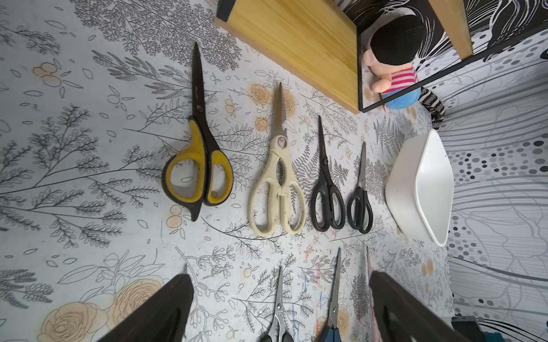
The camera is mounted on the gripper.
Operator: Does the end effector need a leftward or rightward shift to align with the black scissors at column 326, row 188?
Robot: Right.
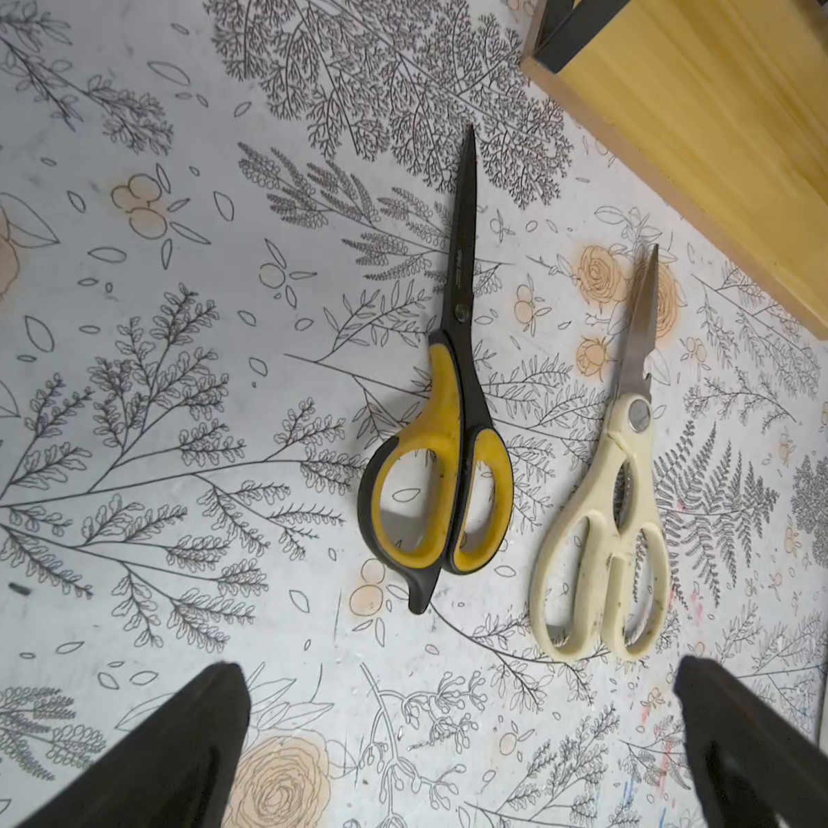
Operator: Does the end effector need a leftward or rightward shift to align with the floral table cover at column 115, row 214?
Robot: Left.
